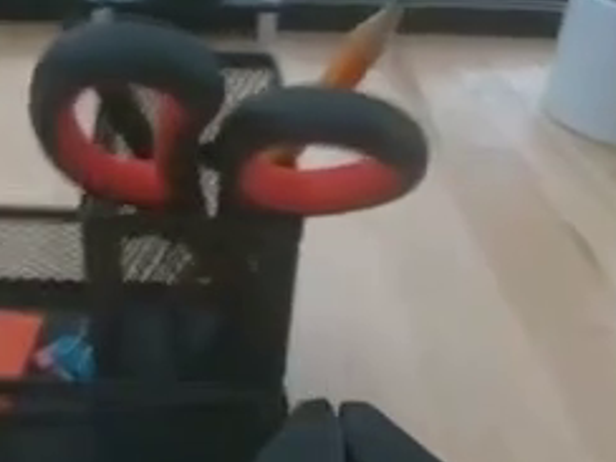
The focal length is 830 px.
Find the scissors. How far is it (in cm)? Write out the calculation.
Pixel: (220, 132)
Opposite edges: (30, 83), (409, 191)
Span in the image = √((409 − 30)² + (191 − 83)²) = 394 px
True span ≈ 7.3 cm
Depth = focal length × true span / span in the image = 830 × 7.3 / 394 = 15.4 cm
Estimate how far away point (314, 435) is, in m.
0.092
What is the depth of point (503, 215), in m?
0.391
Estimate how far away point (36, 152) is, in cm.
40.4
